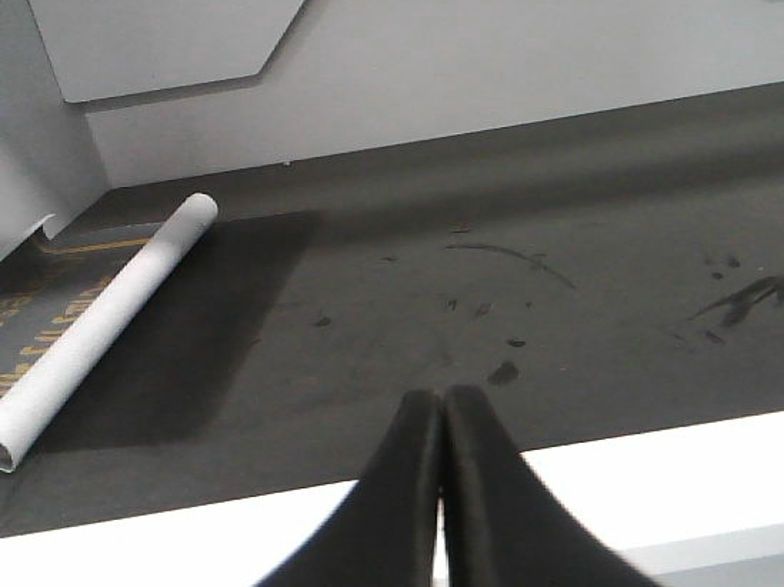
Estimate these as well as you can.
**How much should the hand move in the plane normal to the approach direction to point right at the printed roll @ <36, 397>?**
Left by 25.1 cm and down by 17.8 cm

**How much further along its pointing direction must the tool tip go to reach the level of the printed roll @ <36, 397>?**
29.1 cm

